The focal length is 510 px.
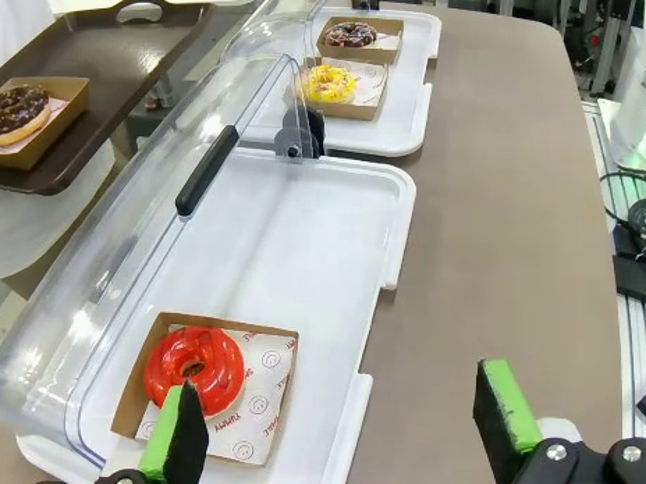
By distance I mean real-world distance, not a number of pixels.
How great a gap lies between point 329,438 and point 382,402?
0.06m

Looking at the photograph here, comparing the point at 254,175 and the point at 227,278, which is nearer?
the point at 227,278

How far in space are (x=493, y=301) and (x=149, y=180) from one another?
1.169ft

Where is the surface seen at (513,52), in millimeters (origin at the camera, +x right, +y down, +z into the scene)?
(361, -355, 862)

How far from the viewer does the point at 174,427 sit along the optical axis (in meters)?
0.11

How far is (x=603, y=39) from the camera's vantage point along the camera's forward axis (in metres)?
2.22

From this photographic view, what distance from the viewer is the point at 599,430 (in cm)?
40.4

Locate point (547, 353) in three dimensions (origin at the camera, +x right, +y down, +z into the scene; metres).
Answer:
(0.224, 0.111, 0.462)

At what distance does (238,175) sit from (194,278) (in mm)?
165

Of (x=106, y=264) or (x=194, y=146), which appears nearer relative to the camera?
(x=106, y=264)

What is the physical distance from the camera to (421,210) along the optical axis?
0.60 metres

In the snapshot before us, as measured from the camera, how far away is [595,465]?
88mm

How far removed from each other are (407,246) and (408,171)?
0.419ft

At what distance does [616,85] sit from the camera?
2328mm

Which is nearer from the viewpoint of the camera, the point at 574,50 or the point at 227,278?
the point at 227,278

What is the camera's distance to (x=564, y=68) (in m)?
0.82

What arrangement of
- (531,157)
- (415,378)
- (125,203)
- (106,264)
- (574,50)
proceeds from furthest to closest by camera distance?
(574,50) → (531,157) → (415,378) → (125,203) → (106,264)

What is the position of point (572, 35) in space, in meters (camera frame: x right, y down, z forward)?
(1.457, -1.180, 2.507)

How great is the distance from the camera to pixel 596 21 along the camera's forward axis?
2400 mm

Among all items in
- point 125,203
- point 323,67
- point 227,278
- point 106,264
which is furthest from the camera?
point 323,67

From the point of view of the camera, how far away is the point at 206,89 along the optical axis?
461mm

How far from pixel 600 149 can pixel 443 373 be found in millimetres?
693

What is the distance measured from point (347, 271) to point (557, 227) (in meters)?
0.27
